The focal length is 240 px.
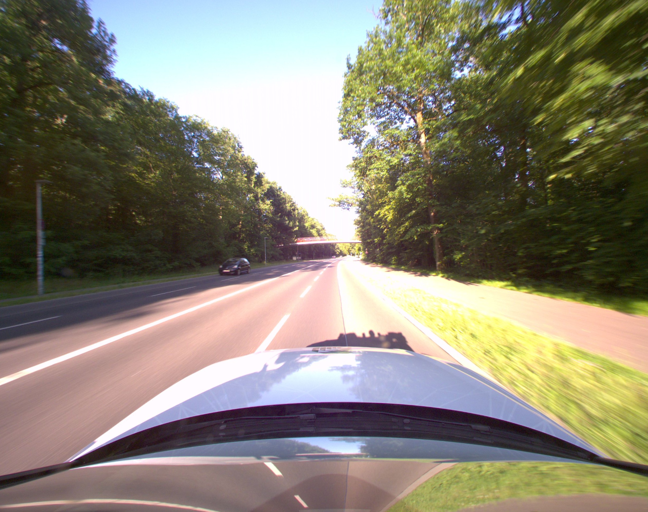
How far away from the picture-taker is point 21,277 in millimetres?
12510

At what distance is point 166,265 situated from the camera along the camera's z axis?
73.2 feet

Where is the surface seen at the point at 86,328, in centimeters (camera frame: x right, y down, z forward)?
(-511, 154, 511)

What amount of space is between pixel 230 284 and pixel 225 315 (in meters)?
7.32

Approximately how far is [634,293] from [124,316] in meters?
13.8

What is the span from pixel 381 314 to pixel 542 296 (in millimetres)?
5760

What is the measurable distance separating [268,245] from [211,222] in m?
29.2

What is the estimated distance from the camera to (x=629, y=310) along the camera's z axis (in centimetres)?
580

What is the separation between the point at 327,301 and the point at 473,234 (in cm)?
1029

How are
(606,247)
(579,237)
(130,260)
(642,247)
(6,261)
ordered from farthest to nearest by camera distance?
(130,260) → (6,261) → (579,237) → (606,247) → (642,247)

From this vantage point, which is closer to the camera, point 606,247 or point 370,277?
point 606,247

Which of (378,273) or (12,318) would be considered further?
(378,273)

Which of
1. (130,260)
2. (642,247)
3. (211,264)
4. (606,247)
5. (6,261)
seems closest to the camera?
(642,247)

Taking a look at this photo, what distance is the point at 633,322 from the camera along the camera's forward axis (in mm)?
4899

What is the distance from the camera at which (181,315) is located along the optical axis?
617cm

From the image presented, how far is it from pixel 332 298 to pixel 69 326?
6628 millimetres

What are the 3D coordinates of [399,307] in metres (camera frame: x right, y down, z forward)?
(2.05, 1.52, 7.02)

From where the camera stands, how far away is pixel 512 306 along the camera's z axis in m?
6.69

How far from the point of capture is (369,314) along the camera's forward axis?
6163 millimetres

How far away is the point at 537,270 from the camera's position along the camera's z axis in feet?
36.6

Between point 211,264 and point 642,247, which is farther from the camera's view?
point 211,264

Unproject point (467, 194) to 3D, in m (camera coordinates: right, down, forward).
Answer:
(13.29, -5.65, 23.17)

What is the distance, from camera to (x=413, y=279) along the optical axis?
1412 centimetres
